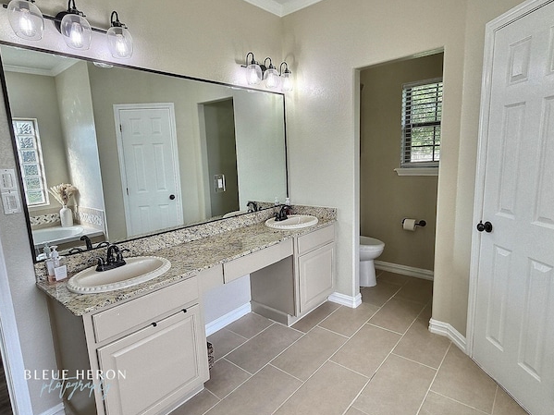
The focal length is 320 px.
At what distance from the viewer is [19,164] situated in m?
1.56

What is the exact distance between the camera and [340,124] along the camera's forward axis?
2.71 metres

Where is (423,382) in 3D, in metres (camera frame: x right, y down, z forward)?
(0.88, 1.05, 1.96)

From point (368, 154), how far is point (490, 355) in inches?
91.2

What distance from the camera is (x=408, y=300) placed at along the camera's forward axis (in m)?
3.01

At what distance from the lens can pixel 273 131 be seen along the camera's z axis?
298 cm

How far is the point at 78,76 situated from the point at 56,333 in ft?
4.58

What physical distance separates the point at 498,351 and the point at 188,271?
1.85 metres

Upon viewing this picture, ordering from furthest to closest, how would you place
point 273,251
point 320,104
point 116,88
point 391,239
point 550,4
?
point 391,239 > point 320,104 > point 273,251 > point 116,88 > point 550,4

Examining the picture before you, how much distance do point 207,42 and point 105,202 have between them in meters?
1.35

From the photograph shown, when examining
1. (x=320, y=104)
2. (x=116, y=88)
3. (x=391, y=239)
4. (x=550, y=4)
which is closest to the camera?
(x=550, y=4)

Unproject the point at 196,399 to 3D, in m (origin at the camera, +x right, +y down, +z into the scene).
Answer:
(-0.48, 1.13, 1.90)

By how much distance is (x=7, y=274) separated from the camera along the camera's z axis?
1.54 meters

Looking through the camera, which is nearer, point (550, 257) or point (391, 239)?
point (550, 257)

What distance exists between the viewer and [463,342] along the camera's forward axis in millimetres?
2223

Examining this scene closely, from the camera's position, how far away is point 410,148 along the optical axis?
11.3 ft

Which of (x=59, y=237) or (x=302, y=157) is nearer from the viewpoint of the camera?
(x=59, y=237)

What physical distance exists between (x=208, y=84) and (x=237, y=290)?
5.56 ft

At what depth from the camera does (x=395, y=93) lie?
11.3 ft

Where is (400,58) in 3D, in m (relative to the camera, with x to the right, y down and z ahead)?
(0.91, -1.10, 2.39)

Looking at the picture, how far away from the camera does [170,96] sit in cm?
217

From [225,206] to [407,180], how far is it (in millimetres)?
2037

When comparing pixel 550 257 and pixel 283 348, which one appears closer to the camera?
pixel 550 257
